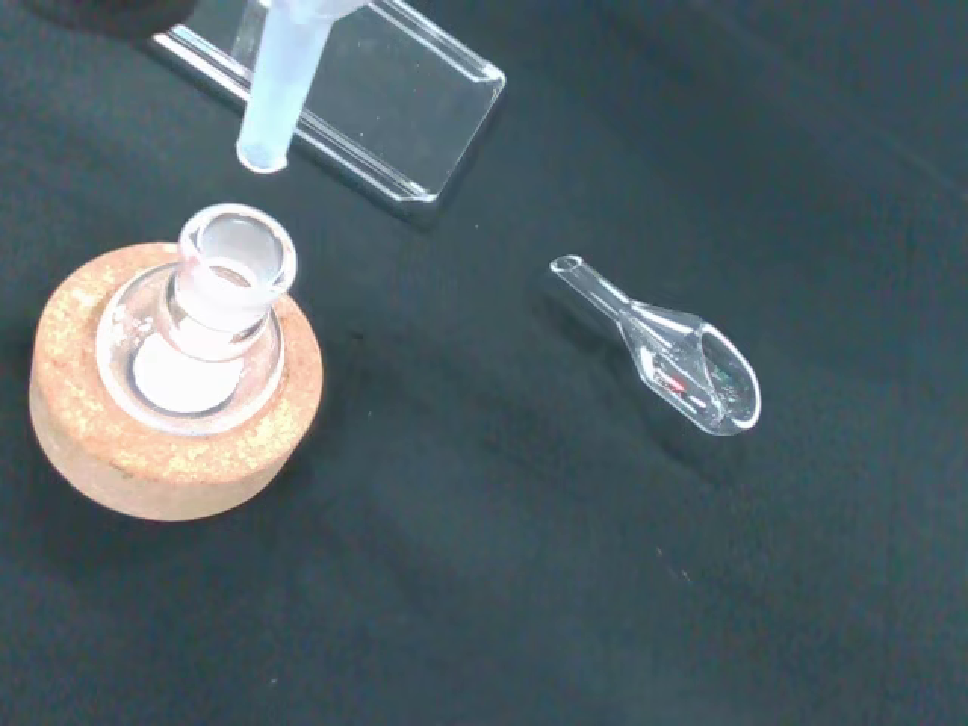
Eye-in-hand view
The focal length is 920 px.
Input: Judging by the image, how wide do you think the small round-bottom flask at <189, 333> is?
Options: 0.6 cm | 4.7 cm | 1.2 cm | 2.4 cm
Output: 4.7 cm
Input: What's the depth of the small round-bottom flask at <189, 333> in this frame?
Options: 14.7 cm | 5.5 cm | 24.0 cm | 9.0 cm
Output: 24.0 cm
